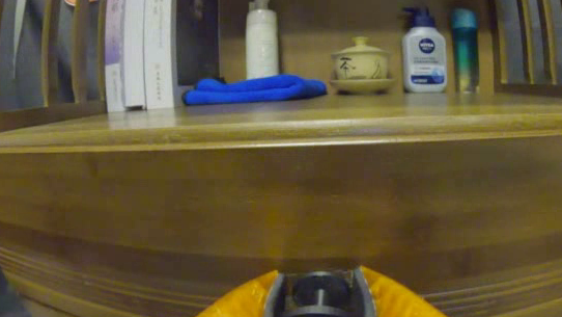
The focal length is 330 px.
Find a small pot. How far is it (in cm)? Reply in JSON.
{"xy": [362, 60], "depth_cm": 39.5}
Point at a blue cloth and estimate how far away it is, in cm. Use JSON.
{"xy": [284, 86], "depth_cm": 34.7}
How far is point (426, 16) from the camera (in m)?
0.422
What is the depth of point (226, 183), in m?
0.135
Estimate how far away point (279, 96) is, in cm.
33.4
